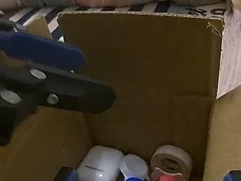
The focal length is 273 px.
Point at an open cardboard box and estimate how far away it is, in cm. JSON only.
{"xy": [157, 68], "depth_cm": 21.1}
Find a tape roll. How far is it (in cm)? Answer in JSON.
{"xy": [172, 161], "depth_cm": 26.3}
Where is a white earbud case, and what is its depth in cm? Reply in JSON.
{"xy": [100, 163], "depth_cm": 27.6}
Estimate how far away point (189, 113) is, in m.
0.230
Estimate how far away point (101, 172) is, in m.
0.266
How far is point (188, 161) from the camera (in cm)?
25.8
